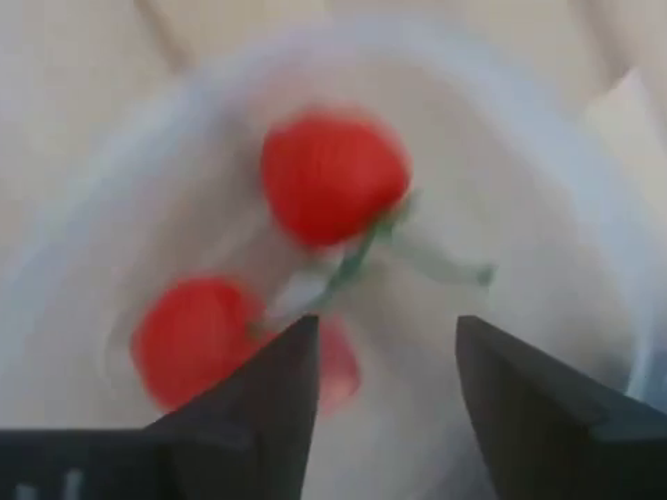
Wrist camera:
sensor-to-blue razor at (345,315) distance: Blue razor not found
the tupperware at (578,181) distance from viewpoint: 0.174 m
